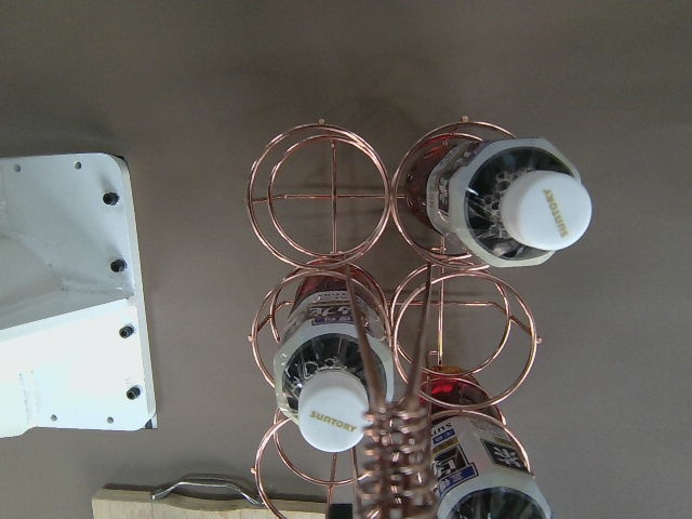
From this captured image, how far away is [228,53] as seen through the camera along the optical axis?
411 mm

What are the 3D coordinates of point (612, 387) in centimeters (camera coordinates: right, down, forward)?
(22.2, 10.4, 41.9)

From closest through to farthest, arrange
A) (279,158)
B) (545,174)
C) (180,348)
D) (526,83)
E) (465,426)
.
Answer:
(545,174)
(465,426)
(526,83)
(279,158)
(180,348)

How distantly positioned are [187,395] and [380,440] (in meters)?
0.35

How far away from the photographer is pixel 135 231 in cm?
44.8

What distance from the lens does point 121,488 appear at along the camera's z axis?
497mm

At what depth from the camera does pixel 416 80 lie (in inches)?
15.56

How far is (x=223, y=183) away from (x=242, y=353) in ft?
0.50

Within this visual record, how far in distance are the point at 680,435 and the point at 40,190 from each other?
589 mm

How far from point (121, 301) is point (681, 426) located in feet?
1.59

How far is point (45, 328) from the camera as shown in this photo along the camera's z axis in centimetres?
37.3

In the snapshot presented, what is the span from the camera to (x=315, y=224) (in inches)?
16.78

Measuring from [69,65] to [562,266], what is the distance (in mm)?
448

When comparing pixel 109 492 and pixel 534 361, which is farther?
pixel 109 492

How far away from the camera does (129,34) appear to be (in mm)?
419

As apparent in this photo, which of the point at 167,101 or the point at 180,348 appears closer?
the point at 167,101

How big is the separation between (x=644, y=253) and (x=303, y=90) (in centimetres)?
30.2

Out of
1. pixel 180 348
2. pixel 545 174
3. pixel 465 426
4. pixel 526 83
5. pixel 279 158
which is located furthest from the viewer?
pixel 180 348

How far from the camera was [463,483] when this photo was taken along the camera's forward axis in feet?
0.87

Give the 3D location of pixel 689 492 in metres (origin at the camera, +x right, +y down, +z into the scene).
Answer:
(0.293, 0.197, 0.426)

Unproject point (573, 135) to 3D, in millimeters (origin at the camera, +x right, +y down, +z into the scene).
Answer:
(175, -98, 388)

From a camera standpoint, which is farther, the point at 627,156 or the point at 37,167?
the point at 37,167

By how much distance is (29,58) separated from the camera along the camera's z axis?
0.43 metres
